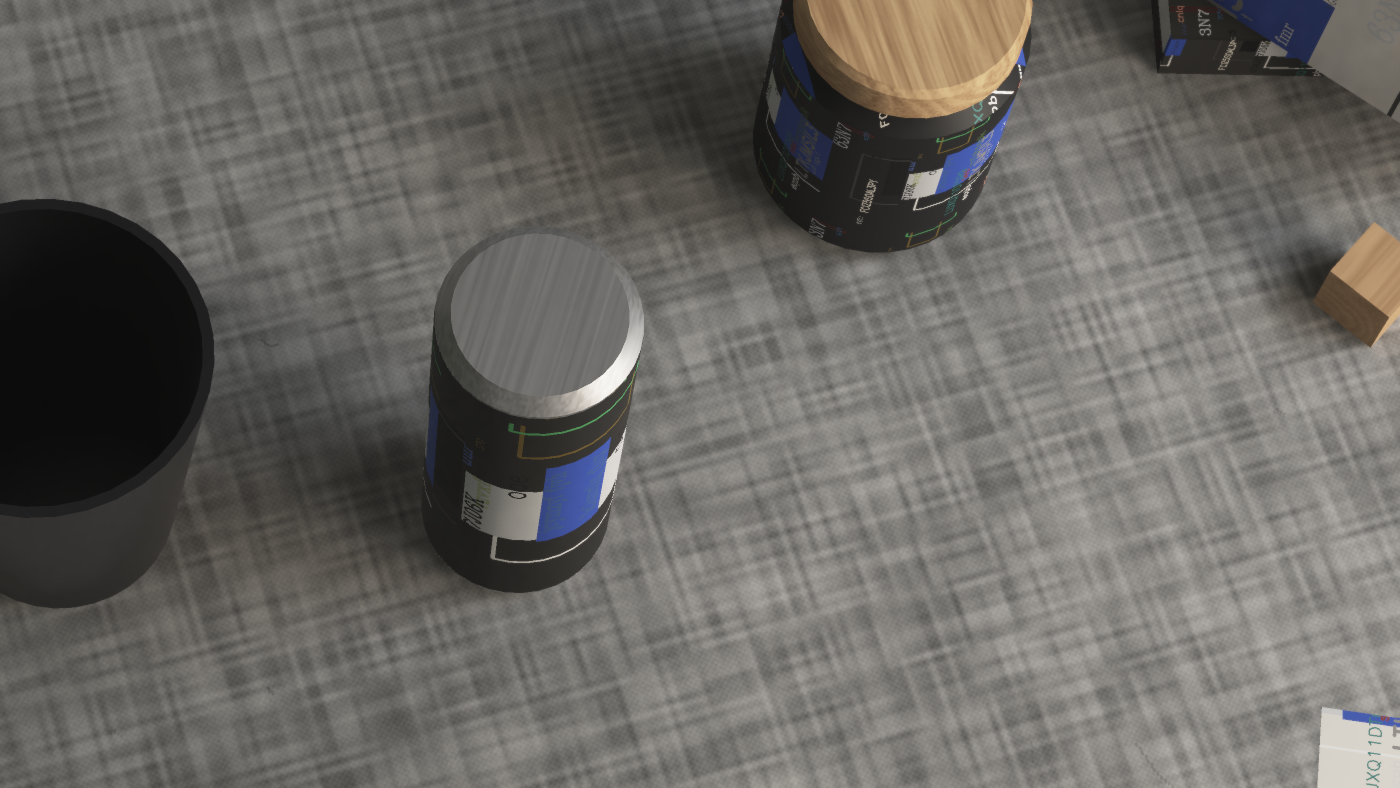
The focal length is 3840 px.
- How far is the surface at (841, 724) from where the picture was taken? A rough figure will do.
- Approx. 107 cm
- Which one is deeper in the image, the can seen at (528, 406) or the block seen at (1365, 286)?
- The block
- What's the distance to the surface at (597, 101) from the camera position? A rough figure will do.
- Approx. 114 cm
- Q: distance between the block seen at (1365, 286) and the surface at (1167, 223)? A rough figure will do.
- Approx. 6 cm
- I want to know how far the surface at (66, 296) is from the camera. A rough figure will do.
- Approx. 103 cm
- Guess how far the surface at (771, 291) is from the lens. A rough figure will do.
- Approx. 112 cm
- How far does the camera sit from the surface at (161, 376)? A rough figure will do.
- Approx. 104 cm
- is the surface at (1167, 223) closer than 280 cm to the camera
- Yes
